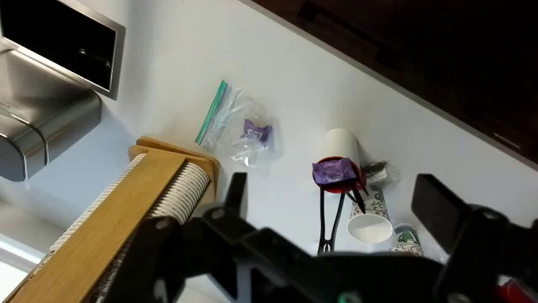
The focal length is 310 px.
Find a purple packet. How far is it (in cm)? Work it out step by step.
Pixel: (333, 171)
Edge pixels: (313, 174), (352, 168)
Size in pixels = sqrt((352 - 313)^2 + (174 - 168)^2) = 39 px
Real size: about 7.0 cm
Depth = focal length * real size / size in pixels = 310 * 7.0 / 39 = 55.6 cm
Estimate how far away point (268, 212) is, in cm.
83.3
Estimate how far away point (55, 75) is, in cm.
70.3
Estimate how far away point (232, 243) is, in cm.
9.6
